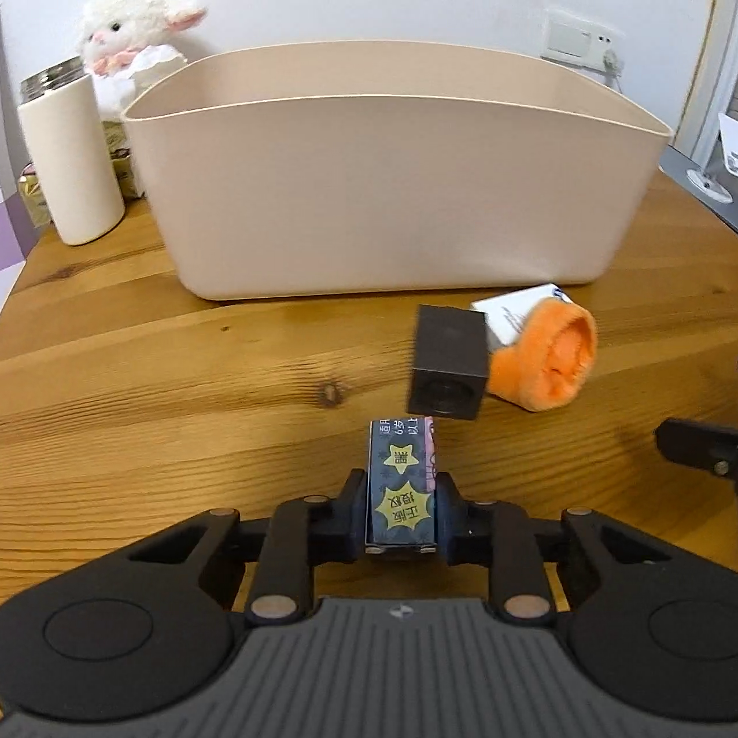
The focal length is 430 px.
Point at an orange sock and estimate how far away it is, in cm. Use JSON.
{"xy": [551, 365], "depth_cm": 19.4}
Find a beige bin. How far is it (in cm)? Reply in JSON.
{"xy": [394, 168], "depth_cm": 17.0}
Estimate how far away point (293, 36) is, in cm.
41.7
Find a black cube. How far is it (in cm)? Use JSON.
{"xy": [447, 371], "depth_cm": 17.1}
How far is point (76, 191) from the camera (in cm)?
23.9
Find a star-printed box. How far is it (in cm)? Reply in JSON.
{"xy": [401, 486], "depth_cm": 13.8}
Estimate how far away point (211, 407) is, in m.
0.19
